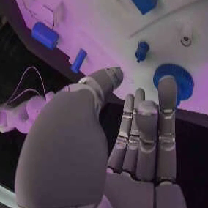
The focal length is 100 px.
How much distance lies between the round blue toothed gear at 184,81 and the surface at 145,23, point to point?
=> 7.3 cm
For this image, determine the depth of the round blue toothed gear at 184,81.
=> 10.1 cm
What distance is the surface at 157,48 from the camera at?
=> 10.5 cm
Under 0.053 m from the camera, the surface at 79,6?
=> No
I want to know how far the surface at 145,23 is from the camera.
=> 8.4 cm
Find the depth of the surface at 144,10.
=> 5.8 cm
